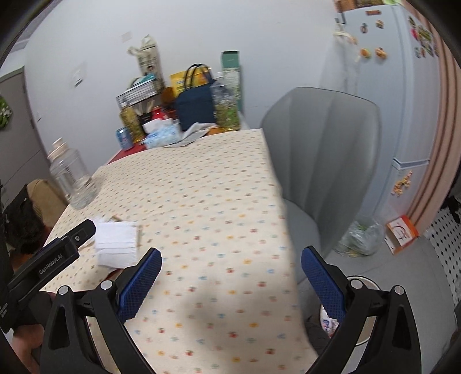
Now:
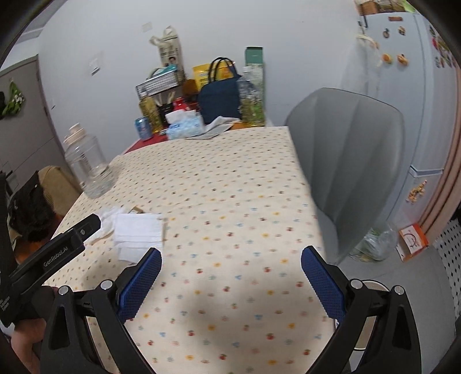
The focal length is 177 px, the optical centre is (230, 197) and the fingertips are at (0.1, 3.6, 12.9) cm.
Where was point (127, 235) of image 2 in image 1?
[106, 242]
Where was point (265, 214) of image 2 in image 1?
[231, 216]
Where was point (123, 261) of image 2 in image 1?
[103, 266]
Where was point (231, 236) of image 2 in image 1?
[198, 239]
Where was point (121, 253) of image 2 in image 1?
[101, 259]
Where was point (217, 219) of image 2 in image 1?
[186, 224]
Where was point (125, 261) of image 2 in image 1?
[105, 266]
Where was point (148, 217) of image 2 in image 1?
[125, 224]
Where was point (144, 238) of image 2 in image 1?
[121, 245]
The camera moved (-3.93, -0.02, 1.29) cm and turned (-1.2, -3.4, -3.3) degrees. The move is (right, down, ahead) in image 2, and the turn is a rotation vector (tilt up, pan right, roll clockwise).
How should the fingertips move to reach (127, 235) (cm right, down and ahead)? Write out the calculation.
In image 1: (106, 242)
Lens distortion: too large to triangulate
Estimated depth ≈ 25.8 cm
Right of the camera ≈ -17.4 cm
Down from the camera ≈ 6.5 cm
From the fingertips = (right, down, depth) - fingertips = (-17.4, 6.5, 25.8) - (0.1, 3.6, 12.9) = (-17.5, 2.9, 12.9) cm
Between the fingers? no
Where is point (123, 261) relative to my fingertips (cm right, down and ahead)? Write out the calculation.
In image 1: (103, 266)
Lens distortion: too large to triangulate
Estimated depth ≈ 24.7 cm
Right of the camera ≈ -18.2 cm
Down from the camera ≈ 10.9 cm
From the fingertips = (right, down, depth) - fingertips = (-18.2, 10.9, 24.7) - (0.1, 3.6, 12.9) = (-18.3, 7.3, 11.8) cm
Between the fingers? no
